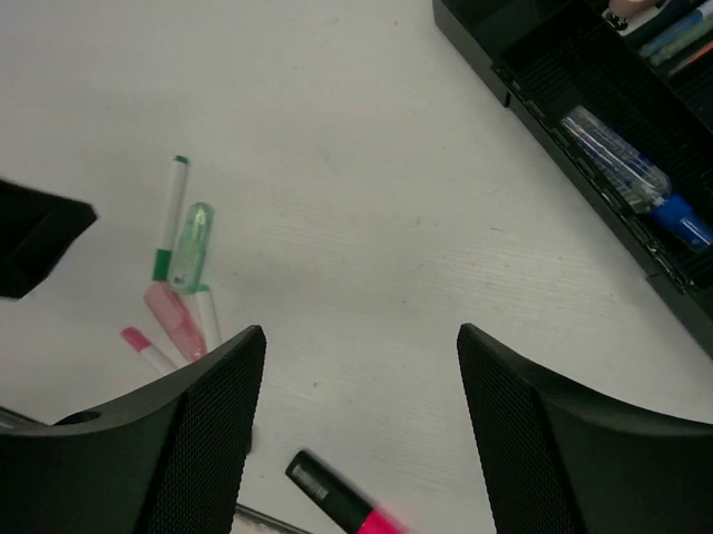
To tap the pink eraser at pixel [169, 310] on the edge nearest to the gripper, which edge should the gripper aim for, right or left as seen by the camera?
right
Swinging the camera right or left would put the pink eraser at pixel [169, 310] farther from the centre of view. Which is it?
right
